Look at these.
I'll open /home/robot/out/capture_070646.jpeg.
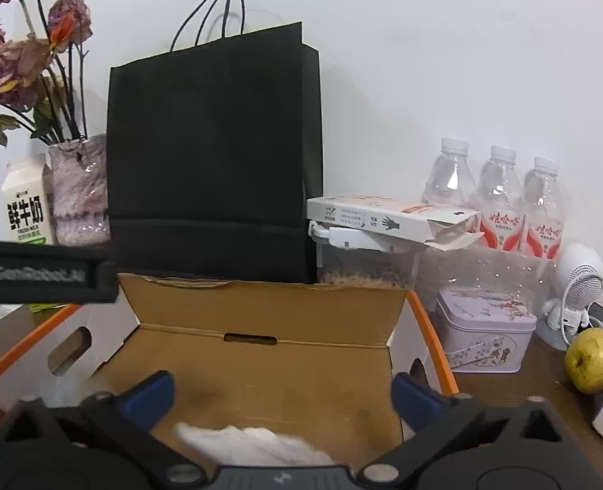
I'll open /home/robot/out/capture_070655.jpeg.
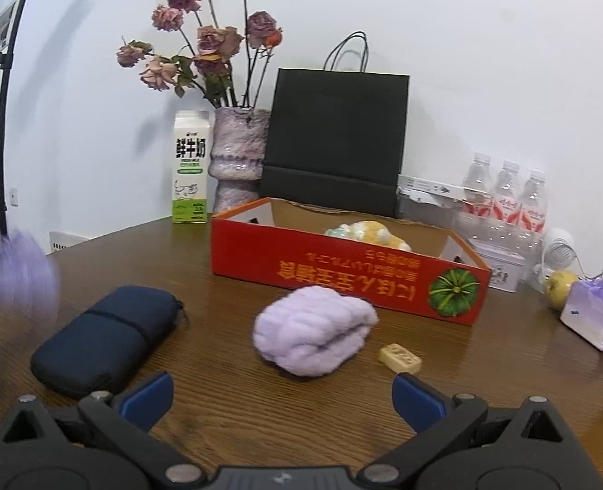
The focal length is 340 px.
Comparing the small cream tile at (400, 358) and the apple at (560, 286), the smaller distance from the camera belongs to the small cream tile.
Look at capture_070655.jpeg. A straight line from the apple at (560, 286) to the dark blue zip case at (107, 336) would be 60.1 cm long.
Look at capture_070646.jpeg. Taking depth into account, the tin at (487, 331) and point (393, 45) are 33.9 cm apart.
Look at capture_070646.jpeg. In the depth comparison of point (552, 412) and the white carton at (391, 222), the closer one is point (552, 412).
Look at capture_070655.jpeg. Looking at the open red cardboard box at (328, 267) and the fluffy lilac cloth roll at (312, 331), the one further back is the open red cardboard box.
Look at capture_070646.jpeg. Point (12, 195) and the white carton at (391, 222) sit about 48.7 cm from each other.
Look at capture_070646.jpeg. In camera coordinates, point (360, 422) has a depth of 23.9 cm.
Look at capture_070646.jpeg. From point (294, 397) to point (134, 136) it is 32.7 cm.
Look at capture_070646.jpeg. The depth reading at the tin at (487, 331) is 27.8 cm.
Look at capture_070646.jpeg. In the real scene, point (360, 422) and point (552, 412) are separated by 20.1 cm, point to point.
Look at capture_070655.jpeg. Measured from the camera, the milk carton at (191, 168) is 63.0 cm away.
